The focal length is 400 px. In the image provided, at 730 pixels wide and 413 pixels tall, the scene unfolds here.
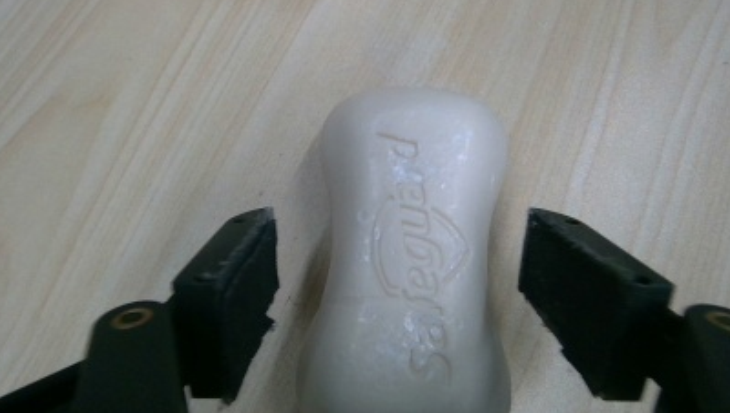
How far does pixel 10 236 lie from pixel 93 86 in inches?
2.24

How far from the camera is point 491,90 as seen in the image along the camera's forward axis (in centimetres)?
13.4

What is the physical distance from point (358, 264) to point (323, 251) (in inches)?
1.35

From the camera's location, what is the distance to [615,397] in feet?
0.230

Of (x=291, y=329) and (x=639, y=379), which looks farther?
(x=291, y=329)

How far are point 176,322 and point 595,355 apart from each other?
7.5cm

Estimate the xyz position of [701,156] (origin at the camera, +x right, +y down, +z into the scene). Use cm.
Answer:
(10.8, -1.6, 12.6)

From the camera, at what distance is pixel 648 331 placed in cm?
6.6

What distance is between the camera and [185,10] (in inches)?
5.75

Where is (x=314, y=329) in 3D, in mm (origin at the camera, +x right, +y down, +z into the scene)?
(-12, 29, 93)

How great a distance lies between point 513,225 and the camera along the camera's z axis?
12.3cm

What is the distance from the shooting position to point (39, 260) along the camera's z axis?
0.125 metres

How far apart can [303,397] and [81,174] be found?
10.6 cm

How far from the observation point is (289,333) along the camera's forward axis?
0.386ft

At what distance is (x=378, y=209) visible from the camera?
94mm

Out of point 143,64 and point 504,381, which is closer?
point 504,381

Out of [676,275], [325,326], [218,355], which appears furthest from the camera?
[676,275]

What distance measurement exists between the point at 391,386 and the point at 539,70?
113mm

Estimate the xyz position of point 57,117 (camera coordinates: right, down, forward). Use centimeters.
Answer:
(-10.7, -3.1, 13.7)

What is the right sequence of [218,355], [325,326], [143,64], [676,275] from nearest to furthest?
[218,355]
[325,326]
[676,275]
[143,64]

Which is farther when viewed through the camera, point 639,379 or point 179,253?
point 179,253

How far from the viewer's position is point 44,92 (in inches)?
5.50

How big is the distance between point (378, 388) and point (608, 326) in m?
0.046
